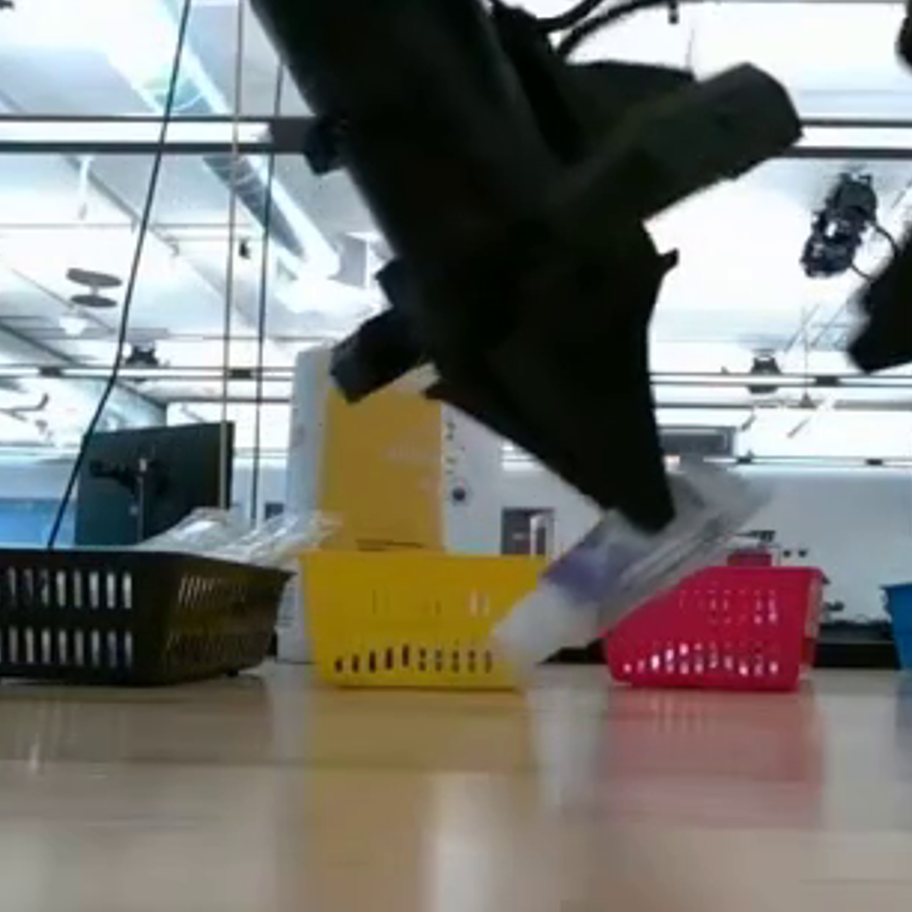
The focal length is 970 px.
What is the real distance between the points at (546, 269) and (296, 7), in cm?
9.2
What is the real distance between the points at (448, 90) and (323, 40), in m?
0.036
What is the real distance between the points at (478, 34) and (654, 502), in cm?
13.5
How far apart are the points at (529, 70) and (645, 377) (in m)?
0.091
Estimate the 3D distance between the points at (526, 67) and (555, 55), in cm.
0.9
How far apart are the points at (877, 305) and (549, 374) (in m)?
0.092
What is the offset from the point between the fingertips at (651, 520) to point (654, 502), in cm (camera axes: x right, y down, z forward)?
0.0, -0.5, -0.7
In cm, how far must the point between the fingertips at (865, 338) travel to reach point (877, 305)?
2.0
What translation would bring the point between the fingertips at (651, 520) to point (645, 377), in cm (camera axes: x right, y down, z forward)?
-0.3, -4.1, -1.5
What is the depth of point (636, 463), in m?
0.280
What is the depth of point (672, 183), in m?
0.191
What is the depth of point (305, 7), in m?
0.248
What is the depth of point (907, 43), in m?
0.320
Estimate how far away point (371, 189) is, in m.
0.263
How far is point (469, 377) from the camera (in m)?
0.277
